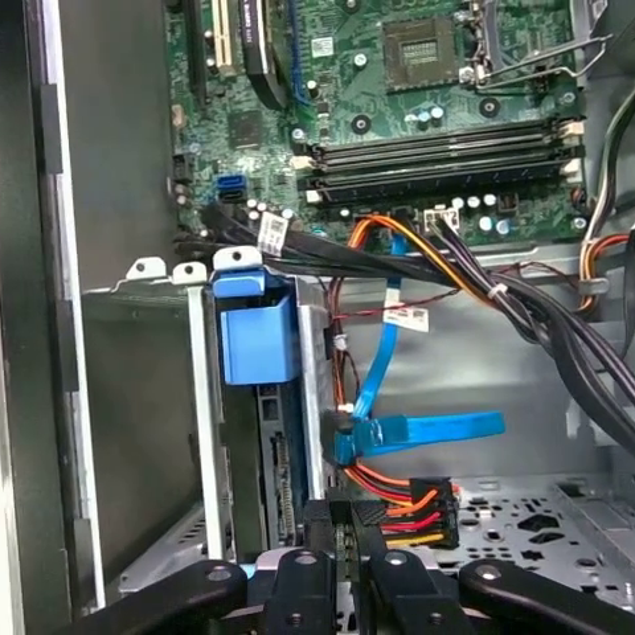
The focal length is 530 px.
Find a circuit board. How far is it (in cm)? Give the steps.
Position in the image: (380, 73)
Edges: (172, 123), (560, 123)
Span in the image = 560 - 172 = 388 px
Real span ~ 22.8 cm
Distance = focal length * real span / span in the image = 530 * 22.8 / 388 = 31.1 cm
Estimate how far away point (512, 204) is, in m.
0.297
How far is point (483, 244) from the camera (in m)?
0.305
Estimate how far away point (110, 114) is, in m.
0.248
